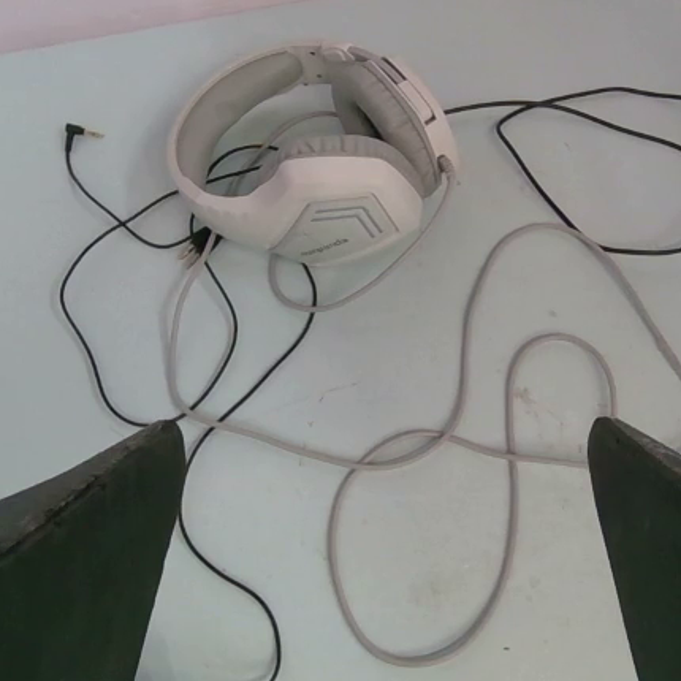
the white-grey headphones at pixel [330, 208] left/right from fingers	left 4 cm
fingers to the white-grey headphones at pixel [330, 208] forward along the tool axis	27 cm
